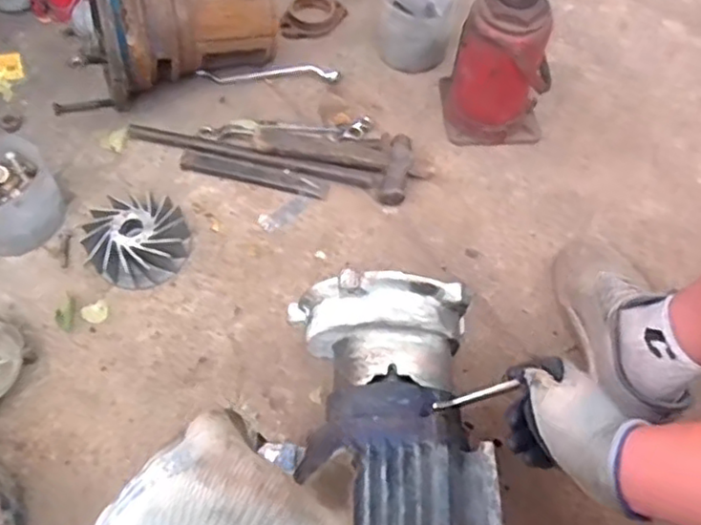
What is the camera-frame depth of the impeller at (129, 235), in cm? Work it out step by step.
Edge pixels: (80, 241), (191, 241)
Physical span parallel to the image plane ≈ 15.4 cm
Span in pixels = 191 - 80 = 111 px
Focal length ≈ 660 px
Depth = focal length · physical span / span in pixels = 660 · 15.4 / 111 = 91.6 cm
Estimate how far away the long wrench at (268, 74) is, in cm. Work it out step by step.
Edge pixels: (197, 75), (340, 73)
Physical span parallel to the image plane ≈ 23.7 cm
Span in pixels = √((340 - 197)² + (75 - 73)²) = 143 px
Depth = focal length · physical span / span in pixels = 660 · 23.7 / 143 = 109.4 cm
